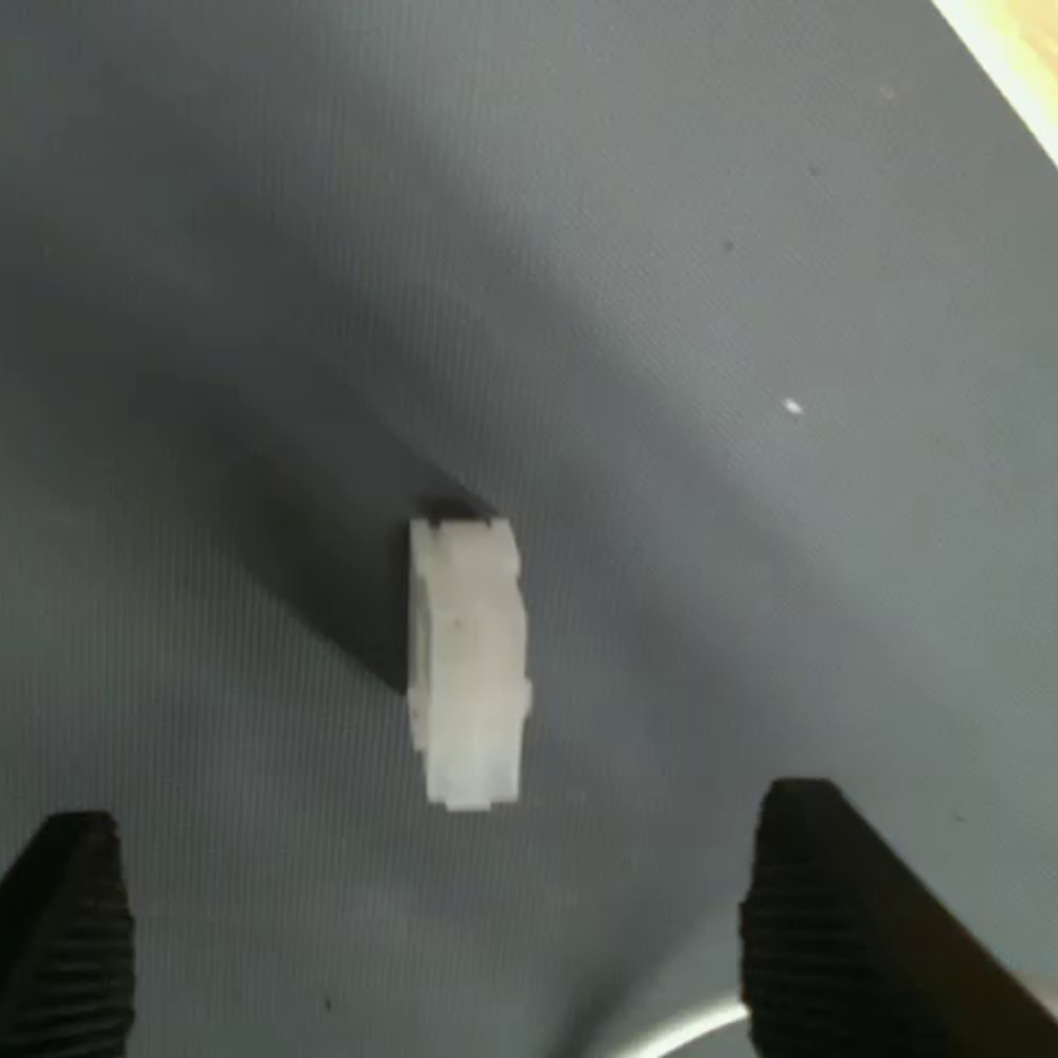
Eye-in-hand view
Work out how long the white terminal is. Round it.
3 cm
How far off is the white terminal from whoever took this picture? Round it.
14 cm
